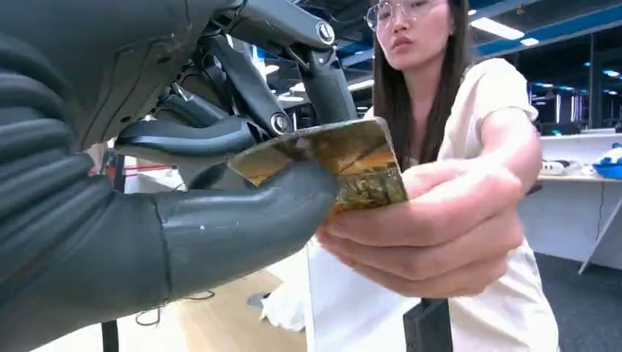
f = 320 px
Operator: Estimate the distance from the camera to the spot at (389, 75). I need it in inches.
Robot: 22.7 inches
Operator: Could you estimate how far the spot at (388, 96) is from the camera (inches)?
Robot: 23.1 inches
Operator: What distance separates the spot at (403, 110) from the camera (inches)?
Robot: 23.2 inches
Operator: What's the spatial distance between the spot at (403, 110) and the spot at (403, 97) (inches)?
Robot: 0.9 inches
